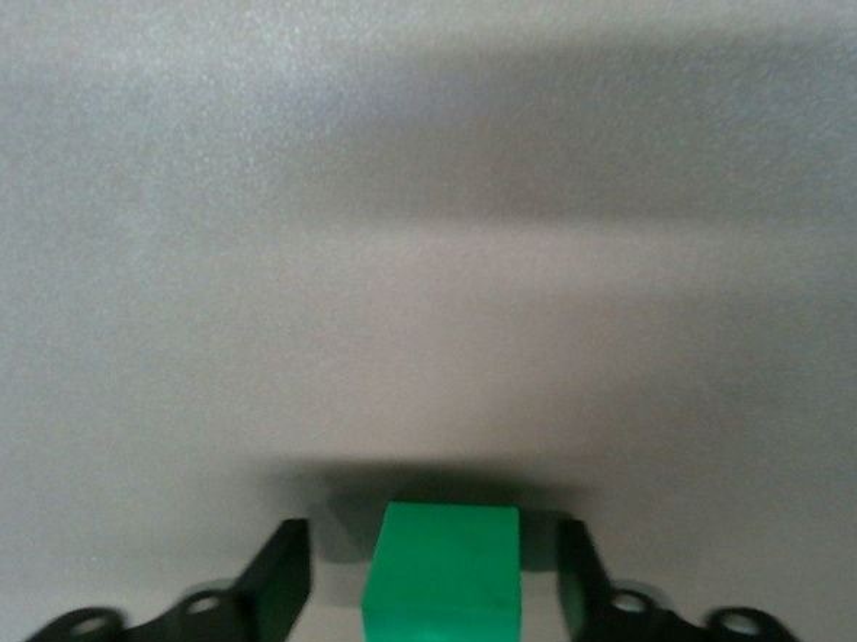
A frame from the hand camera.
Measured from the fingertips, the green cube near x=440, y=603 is 2 inches away.
